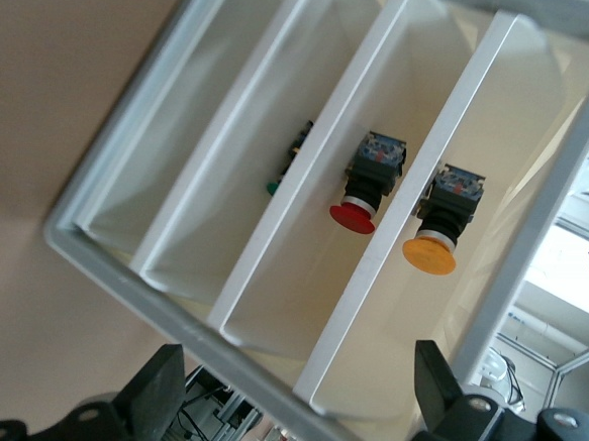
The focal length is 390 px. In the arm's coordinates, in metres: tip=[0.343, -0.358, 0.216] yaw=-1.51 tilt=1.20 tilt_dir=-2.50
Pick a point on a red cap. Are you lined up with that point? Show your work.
Red cap: pixel (353, 218)
Spot straight below the gripper: (5, 136)
Gap right in the picture ≈ 0.113 m
Gap up in the picture ≈ -0.083 m
Picture right, in the arm's axes = (cos(yaw), sin(yaw)) = (cos(-1.51), sin(-1.51)) = (0.061, -0.998)
Picture up, in the arm's axes = (-sin(yaw), cos(yaw)) = (0.998, 0.061)
Move = gap right × picture right + gap up × picture up = 0.113 × (0.061, -0.998) + (-0.083) × (0.998, 0.061) = (-0.076, -0.118) m
Goal = tip + move = (0.343, -0.358) + (-0.076, -0.118) = (0.267, -0.476) m
Length of the move = √((-0.076)² + (-0.118)²) = 0.140 m
Lined up (within 0.02 m)? 0.140 ≥ 0.02, so no
